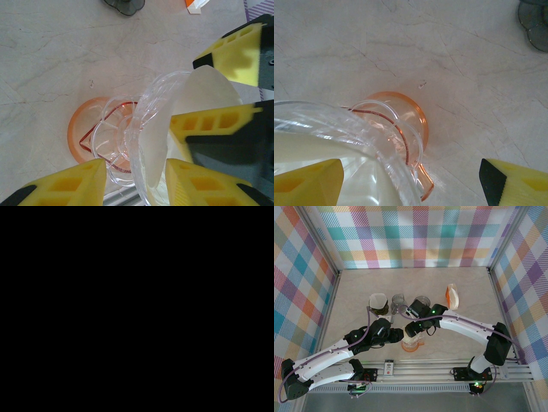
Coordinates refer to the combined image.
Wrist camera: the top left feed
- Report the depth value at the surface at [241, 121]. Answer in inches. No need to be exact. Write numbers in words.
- three inches
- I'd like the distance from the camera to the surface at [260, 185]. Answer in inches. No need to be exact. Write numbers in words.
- three inches
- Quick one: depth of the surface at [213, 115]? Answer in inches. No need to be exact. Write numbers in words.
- four inches
